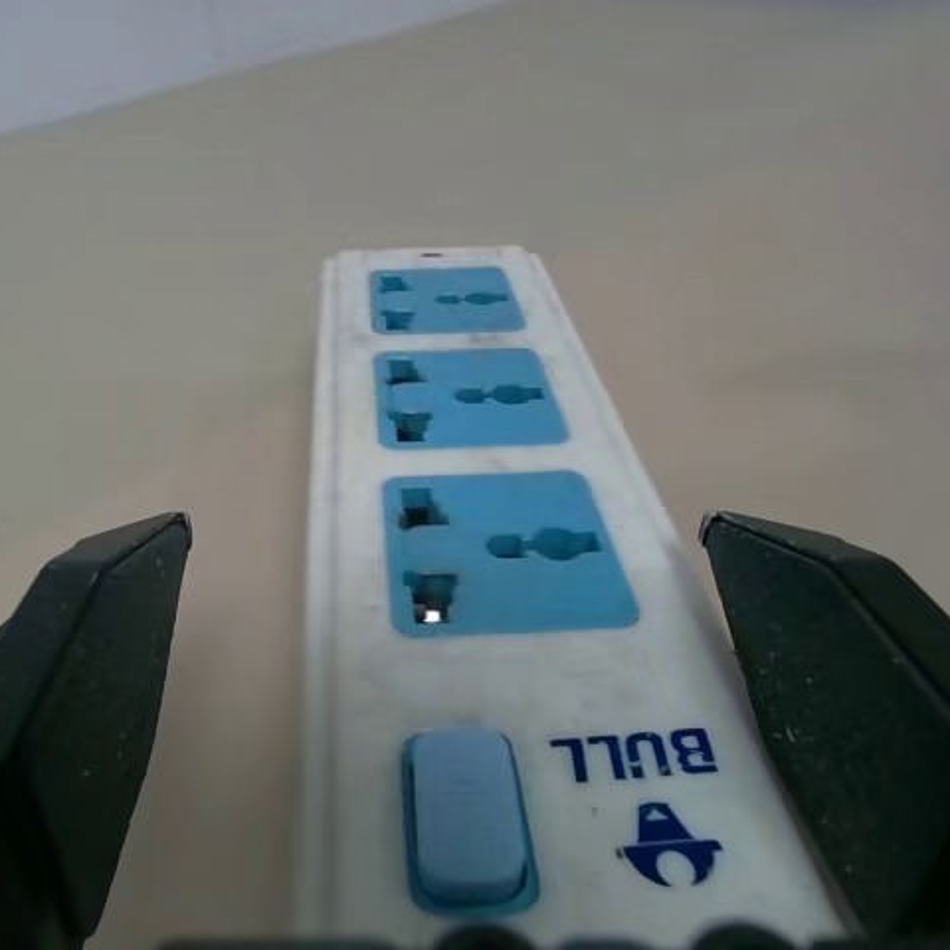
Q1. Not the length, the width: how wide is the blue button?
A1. 1.2 centimeters

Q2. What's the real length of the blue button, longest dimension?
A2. 1.7 centimeters

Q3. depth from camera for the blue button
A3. 7.7 centimeters

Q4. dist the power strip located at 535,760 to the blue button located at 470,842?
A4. 1.3 centimeters

